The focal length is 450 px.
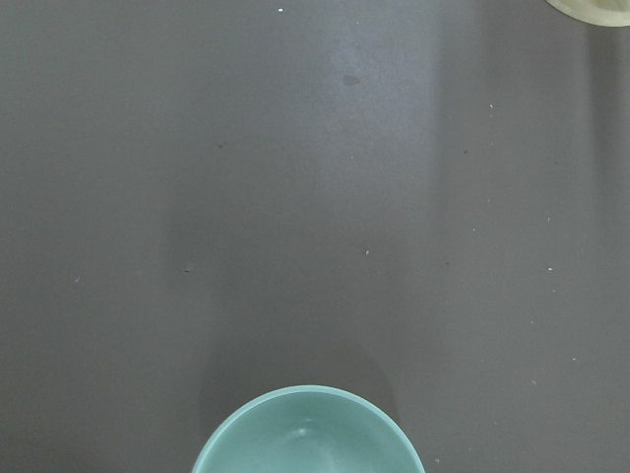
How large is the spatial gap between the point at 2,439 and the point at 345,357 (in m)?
0.23

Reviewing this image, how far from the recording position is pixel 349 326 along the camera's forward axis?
0.32 meters

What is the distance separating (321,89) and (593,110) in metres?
0.21

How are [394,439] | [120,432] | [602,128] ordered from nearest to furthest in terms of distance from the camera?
1. [394,439]
2. [120,432]
3. [602,128]

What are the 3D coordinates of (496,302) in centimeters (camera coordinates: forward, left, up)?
(32.7, -12.9, -4.8)

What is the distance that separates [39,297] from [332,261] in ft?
0.68

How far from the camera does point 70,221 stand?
32.7 cm

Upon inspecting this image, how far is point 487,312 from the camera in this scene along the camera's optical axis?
325mm

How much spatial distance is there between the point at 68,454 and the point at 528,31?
1.512 feet

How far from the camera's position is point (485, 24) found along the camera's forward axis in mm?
367

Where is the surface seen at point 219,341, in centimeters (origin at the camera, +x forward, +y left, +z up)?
(31.5, 6.7, -7.4)

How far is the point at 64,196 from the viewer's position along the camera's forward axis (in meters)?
0.33

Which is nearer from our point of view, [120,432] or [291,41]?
[120,432]

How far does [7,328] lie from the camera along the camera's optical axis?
0.31m

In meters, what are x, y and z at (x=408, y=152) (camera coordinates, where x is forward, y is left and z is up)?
(0.345, -0.070, 0.063)

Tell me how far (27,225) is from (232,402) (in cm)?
19.3

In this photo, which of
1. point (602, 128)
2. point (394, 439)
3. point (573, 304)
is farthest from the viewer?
point (602, 128)

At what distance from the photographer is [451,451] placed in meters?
0.31

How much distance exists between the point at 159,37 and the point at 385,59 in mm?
177

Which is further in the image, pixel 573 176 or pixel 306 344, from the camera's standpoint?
pixel 573 176

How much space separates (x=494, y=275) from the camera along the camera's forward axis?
1.083 feet

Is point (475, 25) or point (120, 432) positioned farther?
point (475, 25)

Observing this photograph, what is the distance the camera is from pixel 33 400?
0.998ft
